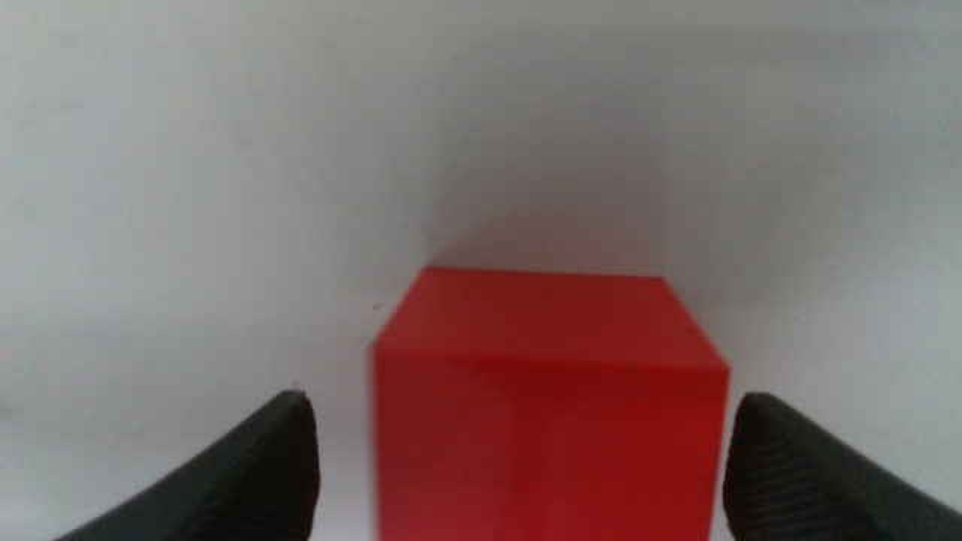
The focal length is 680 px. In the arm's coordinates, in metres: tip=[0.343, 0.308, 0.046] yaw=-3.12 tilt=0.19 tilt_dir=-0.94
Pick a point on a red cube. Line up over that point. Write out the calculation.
Red cube: at (549, 398)
Going straight down, the gripper lands at: (519, 450)
Error right in the picture ~ 0.004 m
Error up in the picture ~ 0.015 m
Picture right, in the arm's axes = (cos(yaw), sin(yaw)) = (cos(-3.12), sin(-3.12)) = (-1.000, -0.022)
Picture up, in the arm's axes = (-sin(yaw), cos(yaw)) = (0.022, -1.000)
Move = error right * picture right + error up * picture up = 0.004 * (-1.000, -0.022) + 0.015 * (0.022, -1.000) = (-0.004, -0.015) m
New position = tip + move = (0.343, 0.308) + (-0.004, -0.015) = (0.339, 0.293) m
Distance to move = sqrt((-0.004)**2 + (-0.015)**2) = 0.016 m
Already lined up (within 0.02 m)? 0.016 < 0.02, so yes
